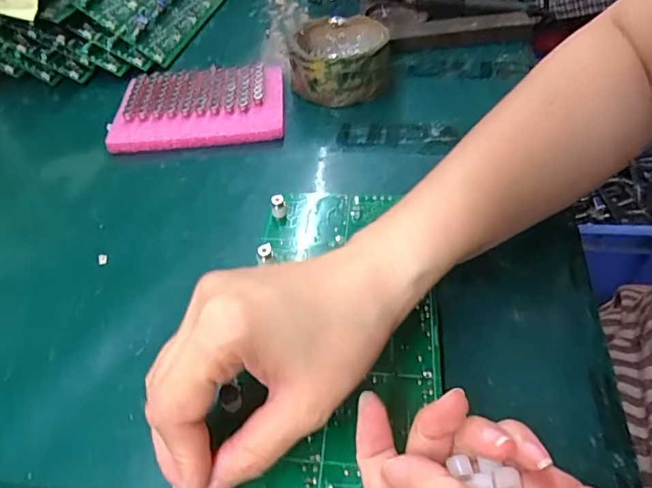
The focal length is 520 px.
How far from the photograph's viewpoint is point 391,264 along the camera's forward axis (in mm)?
229

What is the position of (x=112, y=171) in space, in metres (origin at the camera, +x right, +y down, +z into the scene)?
(-0.172, -0.059, 0.417)

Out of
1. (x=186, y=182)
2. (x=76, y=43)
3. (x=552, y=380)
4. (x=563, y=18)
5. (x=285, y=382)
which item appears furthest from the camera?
(x=563, y=18)

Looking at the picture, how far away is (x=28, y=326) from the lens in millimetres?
305

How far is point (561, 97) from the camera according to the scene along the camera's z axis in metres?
0.274

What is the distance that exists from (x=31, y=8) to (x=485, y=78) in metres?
0.408

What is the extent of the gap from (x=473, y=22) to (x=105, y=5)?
367 millimetres

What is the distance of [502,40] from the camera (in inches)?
20.18

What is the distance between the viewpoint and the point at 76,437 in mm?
252

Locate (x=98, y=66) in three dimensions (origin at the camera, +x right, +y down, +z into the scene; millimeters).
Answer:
(-222, -173, 504)

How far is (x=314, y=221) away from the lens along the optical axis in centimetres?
34.4

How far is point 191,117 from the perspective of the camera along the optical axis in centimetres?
43.4

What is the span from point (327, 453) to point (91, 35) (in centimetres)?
45.9

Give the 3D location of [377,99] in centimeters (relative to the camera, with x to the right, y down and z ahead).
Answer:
(4.6, -12.9, 45.9)

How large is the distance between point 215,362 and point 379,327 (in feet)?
0.223

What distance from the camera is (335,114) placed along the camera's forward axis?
45.4 centimetres

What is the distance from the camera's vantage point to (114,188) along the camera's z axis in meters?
0.397

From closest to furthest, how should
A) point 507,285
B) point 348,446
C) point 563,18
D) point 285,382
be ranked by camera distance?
point 285,382, point 348,446, point 507,285, point 563,18

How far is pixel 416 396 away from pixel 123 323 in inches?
6.77

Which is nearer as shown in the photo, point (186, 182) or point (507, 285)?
point (507, 285)

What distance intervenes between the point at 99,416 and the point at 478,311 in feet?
0.684

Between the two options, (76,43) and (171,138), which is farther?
(76,43)

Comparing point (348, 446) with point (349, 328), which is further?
point (348, 446)
